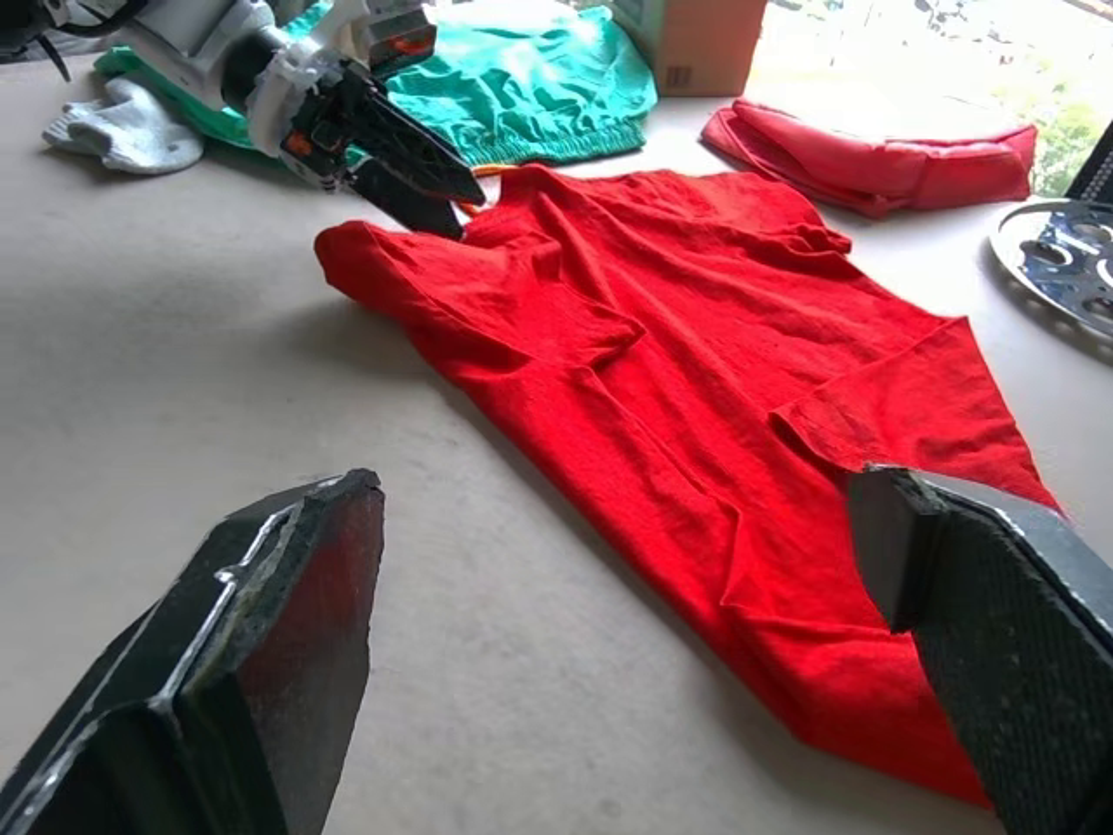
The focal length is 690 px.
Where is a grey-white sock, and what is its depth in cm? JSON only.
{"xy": [127, 134], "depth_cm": 45.9}
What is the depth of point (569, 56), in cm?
62.2
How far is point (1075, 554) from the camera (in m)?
0.067
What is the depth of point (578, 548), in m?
0.270
